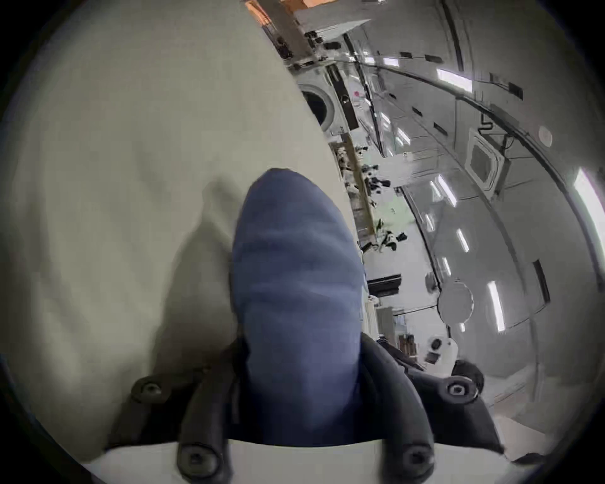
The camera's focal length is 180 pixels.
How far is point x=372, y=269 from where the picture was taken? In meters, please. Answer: 4.895
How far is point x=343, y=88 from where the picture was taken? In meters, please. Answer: 0.946
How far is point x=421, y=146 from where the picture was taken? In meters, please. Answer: 5.865
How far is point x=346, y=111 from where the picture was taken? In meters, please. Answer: 1.104
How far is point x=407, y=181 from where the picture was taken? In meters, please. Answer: 6.211
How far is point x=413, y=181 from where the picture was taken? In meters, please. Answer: 6.179
